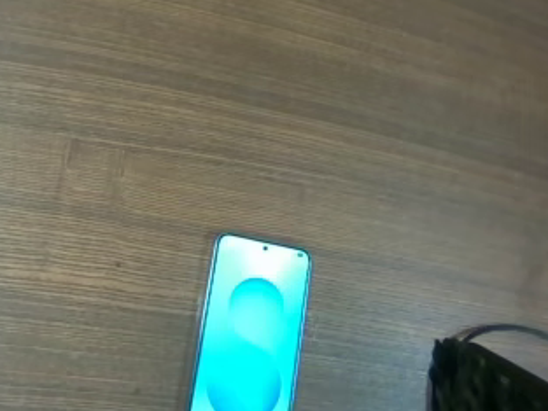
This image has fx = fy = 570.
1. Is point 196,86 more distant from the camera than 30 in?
Nope.
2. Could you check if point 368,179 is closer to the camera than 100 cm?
Yep.
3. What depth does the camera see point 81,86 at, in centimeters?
36.5 cm.
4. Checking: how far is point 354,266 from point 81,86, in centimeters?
23.4 cm.
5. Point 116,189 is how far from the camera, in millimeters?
367 mm.
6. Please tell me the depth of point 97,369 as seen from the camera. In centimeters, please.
34.9 cm.
